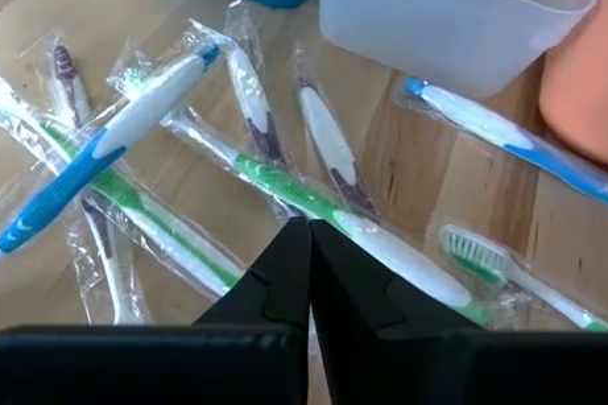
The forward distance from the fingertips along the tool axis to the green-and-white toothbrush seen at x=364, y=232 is 2.3 inches.
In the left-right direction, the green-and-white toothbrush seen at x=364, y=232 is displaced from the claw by 1.1 inches right.
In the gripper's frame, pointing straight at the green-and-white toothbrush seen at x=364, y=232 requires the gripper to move down.
